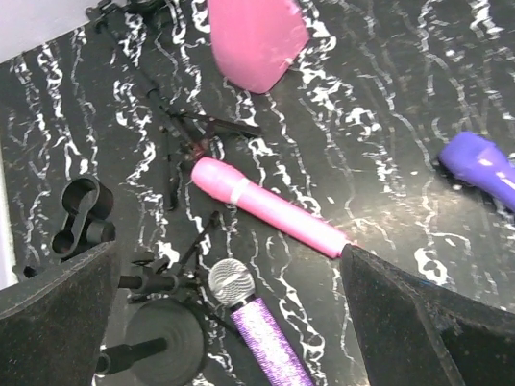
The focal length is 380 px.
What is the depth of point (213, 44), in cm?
47.6
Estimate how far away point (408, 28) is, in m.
0.485
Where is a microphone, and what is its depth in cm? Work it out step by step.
Position in the image: (230, 279)
Edge pixels: (258, 361), (288, 342)
Size in the image = sqrt((288 - 258)^2 + (361 - 342)^2) = 36 px
Real size ≈ 3.9 cm
Depth = focal length * real size / size in the image = 380 * 3.9 / 36 = 41.2 cm
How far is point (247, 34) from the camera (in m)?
0.422
